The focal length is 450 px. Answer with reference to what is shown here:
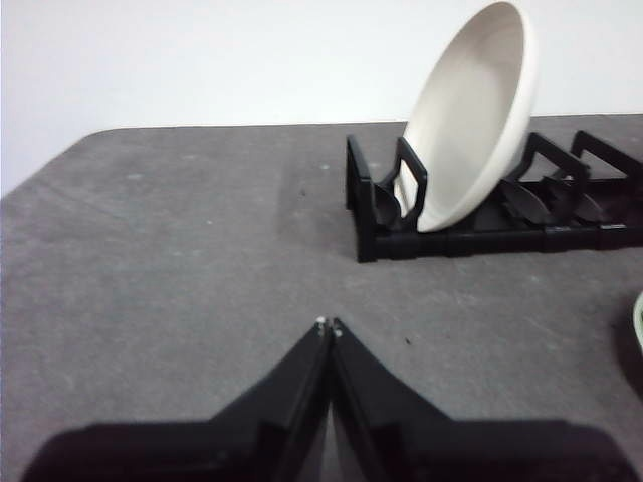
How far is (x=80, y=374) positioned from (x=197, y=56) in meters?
0.558

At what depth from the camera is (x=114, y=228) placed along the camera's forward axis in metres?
0.448

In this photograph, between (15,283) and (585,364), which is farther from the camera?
(15,283)

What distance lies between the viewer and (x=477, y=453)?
2.07 inches

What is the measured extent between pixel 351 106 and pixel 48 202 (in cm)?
46.2

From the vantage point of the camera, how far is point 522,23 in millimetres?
328

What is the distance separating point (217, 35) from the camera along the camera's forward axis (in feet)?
2.272

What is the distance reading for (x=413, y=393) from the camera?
8.9 centimetres

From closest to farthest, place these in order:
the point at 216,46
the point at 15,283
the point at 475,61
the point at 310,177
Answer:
the point at 15,283 < the point at 475,61 < the point at 310,177 < the point at 216,46

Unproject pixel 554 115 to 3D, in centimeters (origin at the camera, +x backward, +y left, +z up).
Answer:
(-78.6, -38.5, 21.6)

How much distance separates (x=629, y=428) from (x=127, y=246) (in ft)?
1.310

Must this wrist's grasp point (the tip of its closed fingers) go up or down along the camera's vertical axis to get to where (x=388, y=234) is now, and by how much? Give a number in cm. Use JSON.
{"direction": "up", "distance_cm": 3.3}

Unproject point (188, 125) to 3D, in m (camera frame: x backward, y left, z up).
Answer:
(-0.754, 0.232, 0.193)

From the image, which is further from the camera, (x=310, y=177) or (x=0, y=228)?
(x=310, y=177)

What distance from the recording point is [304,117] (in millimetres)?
759

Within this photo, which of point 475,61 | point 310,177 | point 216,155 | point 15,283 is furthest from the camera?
point 216,155

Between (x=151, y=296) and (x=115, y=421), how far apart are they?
0.114 m

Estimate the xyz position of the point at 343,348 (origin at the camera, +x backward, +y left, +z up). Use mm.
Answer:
(-109, -3, -26)

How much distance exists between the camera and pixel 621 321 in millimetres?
325

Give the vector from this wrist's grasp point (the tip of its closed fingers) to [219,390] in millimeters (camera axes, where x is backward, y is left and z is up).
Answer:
(-143, 66, -63)

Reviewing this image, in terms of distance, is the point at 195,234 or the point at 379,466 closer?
the point at 379,466

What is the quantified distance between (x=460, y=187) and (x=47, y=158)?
27.61 inches

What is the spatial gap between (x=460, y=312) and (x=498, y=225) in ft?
0.440

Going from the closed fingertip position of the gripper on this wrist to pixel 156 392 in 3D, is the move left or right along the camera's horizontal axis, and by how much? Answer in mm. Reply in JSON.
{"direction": "left", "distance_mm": 103}

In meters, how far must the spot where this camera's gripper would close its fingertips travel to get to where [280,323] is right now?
0.199

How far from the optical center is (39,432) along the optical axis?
252mm

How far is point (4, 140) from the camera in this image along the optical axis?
0.750 meters
